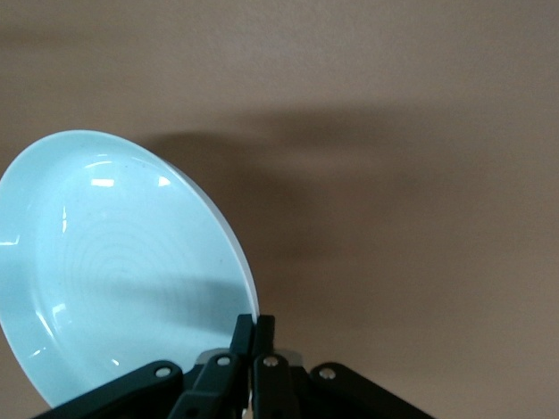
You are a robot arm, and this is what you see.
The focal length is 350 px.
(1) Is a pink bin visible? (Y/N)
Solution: N
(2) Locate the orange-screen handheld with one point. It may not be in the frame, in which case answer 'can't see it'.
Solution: can't see it
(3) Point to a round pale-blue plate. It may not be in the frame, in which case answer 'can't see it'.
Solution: (110, 265)
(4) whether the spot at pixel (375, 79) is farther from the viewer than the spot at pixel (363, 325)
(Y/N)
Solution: N
